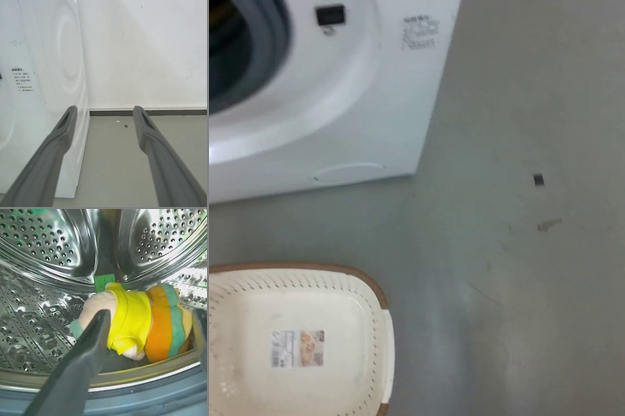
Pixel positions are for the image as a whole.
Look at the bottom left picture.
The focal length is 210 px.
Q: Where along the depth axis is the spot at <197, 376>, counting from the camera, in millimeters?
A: 190 millimeters
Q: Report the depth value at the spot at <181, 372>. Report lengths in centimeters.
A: 20.3 centimeters
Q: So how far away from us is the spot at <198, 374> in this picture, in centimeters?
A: 18.9 centimeters
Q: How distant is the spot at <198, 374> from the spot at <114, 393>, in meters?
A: 0.086 meters
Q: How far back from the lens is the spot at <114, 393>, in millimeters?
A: 215 millimeters
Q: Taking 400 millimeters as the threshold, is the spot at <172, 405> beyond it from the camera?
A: No
